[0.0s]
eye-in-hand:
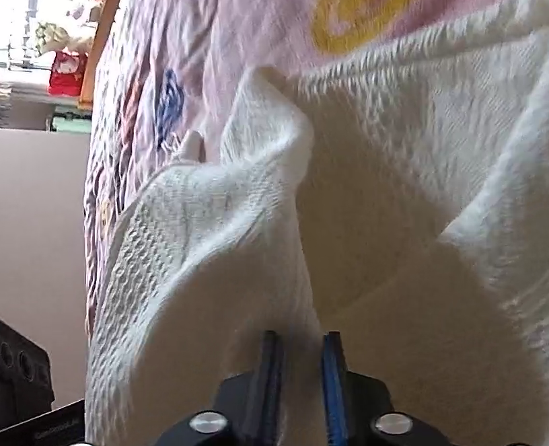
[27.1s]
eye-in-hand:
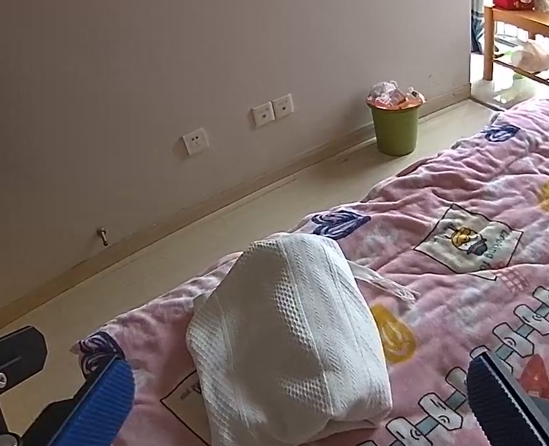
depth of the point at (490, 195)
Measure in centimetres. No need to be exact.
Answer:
roughly 86 cm
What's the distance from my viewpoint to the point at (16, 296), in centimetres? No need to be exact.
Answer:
roughly 155 cm
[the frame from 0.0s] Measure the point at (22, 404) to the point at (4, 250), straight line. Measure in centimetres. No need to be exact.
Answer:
roughly 184 cm
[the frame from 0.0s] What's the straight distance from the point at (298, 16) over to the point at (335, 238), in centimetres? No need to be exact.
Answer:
roughly 15 cm
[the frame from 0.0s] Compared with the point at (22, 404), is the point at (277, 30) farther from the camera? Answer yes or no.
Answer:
yes
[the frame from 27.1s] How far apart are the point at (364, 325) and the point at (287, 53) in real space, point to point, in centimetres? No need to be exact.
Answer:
roughly 126 cm
